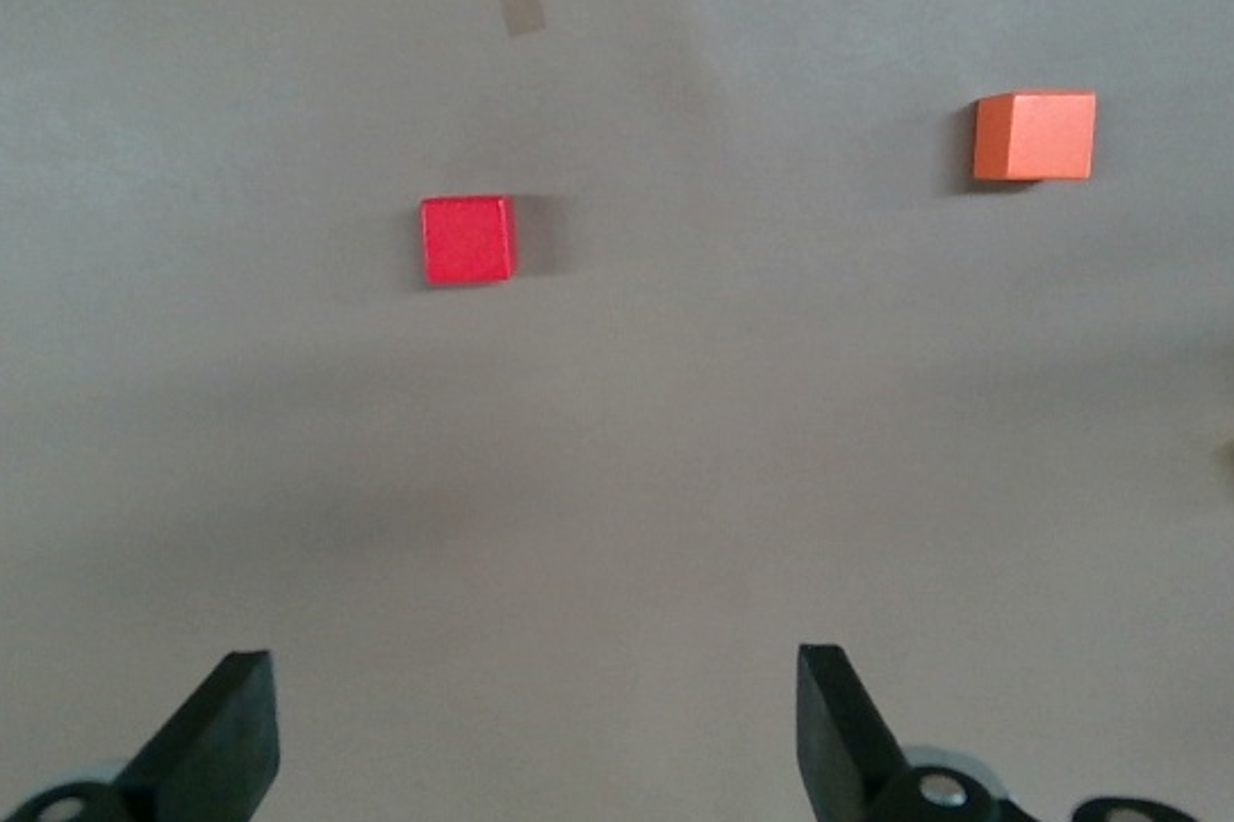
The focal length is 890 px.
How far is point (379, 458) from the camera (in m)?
0.582
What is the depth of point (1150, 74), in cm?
53.8
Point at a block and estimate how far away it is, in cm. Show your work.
Location: (1032, 133)
Opposite edges: (1035, 89), (1035, 178)
Size in the image = 178 − 89 = 89 px
Physical size ≈ 5.0 cm
Depth = focal length × physical size / size in the image = 890 × 5.0 / 89 = 50.0 cm
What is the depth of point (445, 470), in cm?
58.4
